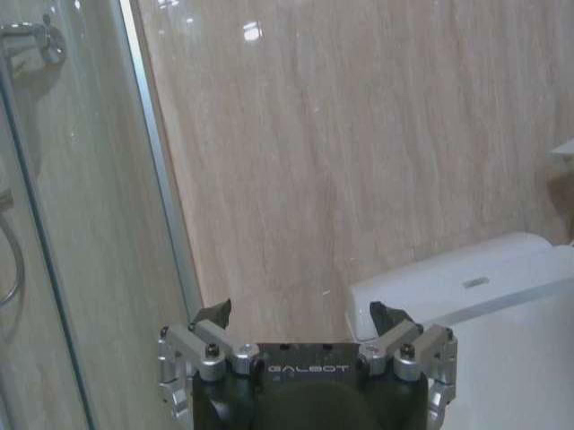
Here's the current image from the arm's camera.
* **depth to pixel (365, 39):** 730 mm
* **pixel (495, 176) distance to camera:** 758 mm
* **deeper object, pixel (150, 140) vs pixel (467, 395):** pixel (150, 140)
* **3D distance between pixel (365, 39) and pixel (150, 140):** 573 mm
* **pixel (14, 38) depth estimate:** 658 mm
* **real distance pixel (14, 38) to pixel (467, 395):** 1028 mm
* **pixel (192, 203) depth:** 776 mm
